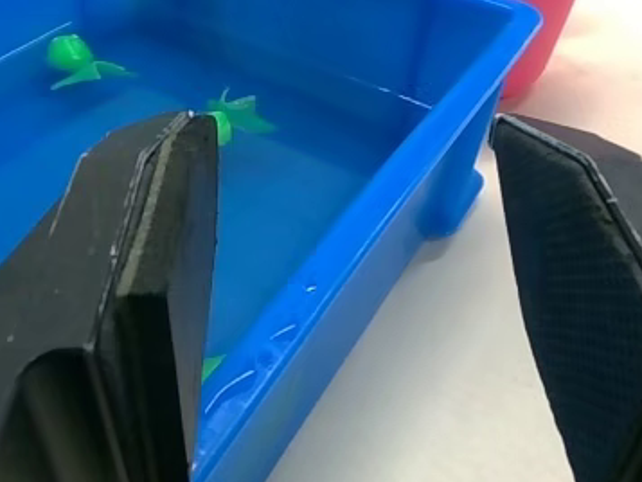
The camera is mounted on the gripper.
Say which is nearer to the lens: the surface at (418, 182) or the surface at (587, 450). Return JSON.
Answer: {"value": "surface at (587, 450)"}
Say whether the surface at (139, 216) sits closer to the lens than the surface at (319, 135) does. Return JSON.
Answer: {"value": true}
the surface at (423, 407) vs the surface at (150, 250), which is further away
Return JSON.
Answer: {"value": "surface at (423, 407)"}
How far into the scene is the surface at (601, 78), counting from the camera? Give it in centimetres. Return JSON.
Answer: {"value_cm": 36.1}
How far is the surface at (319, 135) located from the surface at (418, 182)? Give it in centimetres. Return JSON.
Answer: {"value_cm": 11.1}
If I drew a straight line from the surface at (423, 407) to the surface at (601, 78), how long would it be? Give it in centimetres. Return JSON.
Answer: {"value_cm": 23.7}
